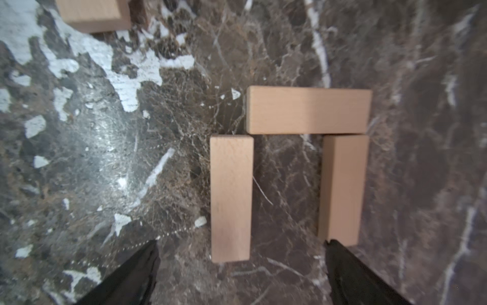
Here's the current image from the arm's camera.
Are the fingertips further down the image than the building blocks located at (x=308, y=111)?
Yes.
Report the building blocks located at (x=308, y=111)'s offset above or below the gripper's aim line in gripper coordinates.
Move 5.9 cm up.
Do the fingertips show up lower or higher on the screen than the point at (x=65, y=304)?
In the picture, the fingertips appear higher than the point at (x=65, y=304).
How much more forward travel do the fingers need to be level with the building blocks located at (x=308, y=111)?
Close to 5.4 cm.
